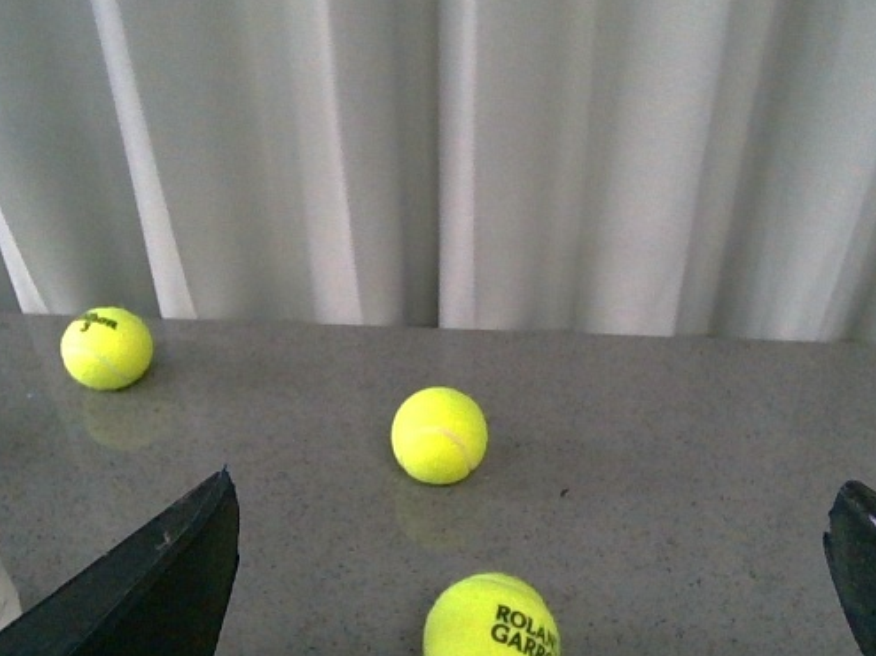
Input: How far must the fingertips go to be at the ball at (492,646)?
Output: Roughly 25.8 cm.
